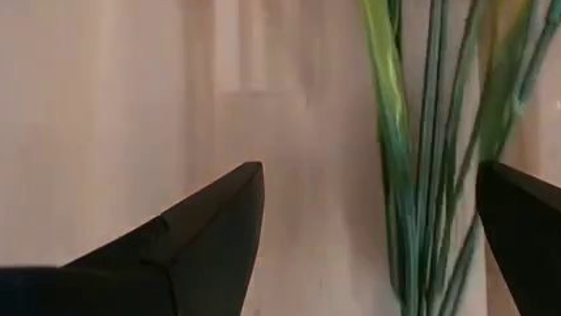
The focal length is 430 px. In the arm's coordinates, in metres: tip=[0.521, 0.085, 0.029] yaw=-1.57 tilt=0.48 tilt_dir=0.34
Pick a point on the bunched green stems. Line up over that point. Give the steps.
Bunched green stems: pixel (433, 132)
Where the gripper would land: (382, 172)
Offset right in the image: about 0.016 m
Offset up in the image: about 0.012 m
Image right, in the arm's axes = (cos(yaw), sin(yaw)) = (cos(-1.57), sin(-1.57)) = (0.001, -1.000)
Image up, in the arm's axes = (-sin(yaw), cos(yaw)) = (1.000, 0.001)
Move = offset right * image right + offset up * image up = 0.016 * (0.001, -1.000) + 0.012 * (1.000, 0.001) = (0.012, -0.016) m
Target = tip + move = (0.521, 0.085) + (0.012, -0.016) = (0.533, 0.069) m
Distance to move = sqrt(0.012^2 + (-0.016)^2) = 0.02000 m
Lined up already (within 0.02 m)? 0.02000 >= 0.02, so no
